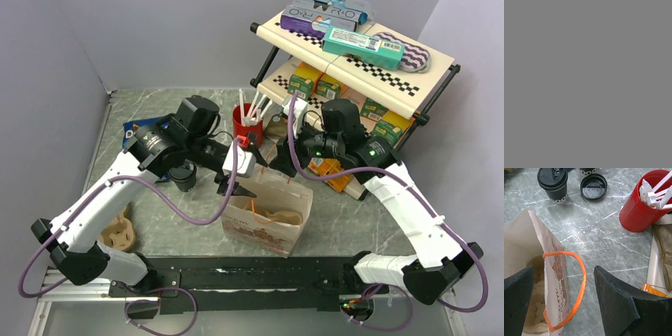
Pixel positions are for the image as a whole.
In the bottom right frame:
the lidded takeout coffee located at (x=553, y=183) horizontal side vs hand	Left.
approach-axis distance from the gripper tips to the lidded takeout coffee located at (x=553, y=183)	307 mm.
